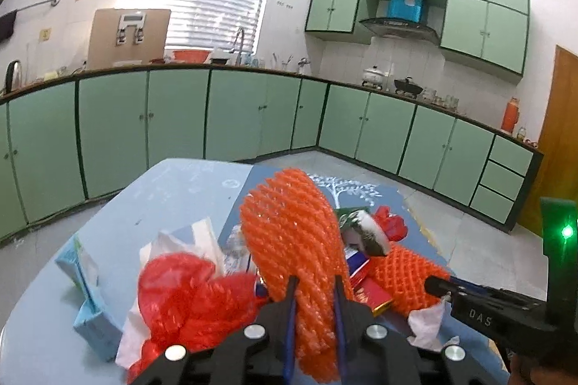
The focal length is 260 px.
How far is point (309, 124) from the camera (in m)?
2.472
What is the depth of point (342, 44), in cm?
263.3
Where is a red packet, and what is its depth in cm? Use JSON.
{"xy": [370, 293], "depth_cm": 23.6}
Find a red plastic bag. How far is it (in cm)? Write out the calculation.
Position in the image: (393, 225)
Edge pixels: (379, 206), (402, 238)
Size in pixels = √((402 − 379)² + (238 − 206)²) = 39 px
Physical size ≈ 5.8 cm
Depth = focal length × physical size / size in pixels = 260 × 5.8 / 39 = 38.7 cm
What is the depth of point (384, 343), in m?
0.067
